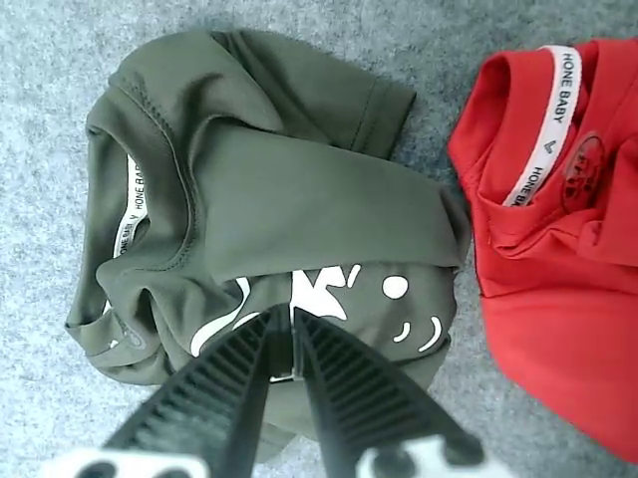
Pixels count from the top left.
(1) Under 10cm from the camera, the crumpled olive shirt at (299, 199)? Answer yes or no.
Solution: No
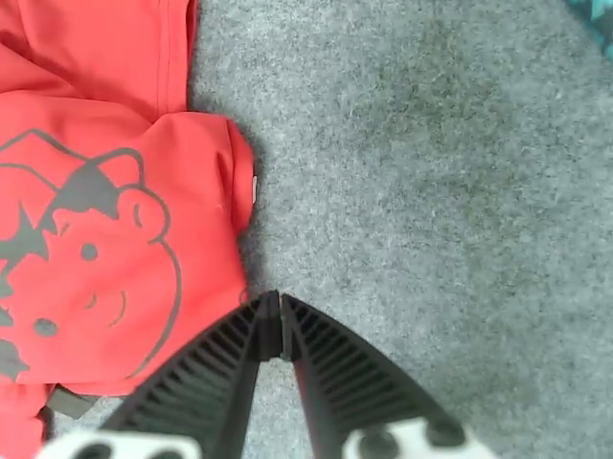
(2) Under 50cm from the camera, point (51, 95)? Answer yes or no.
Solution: Yes
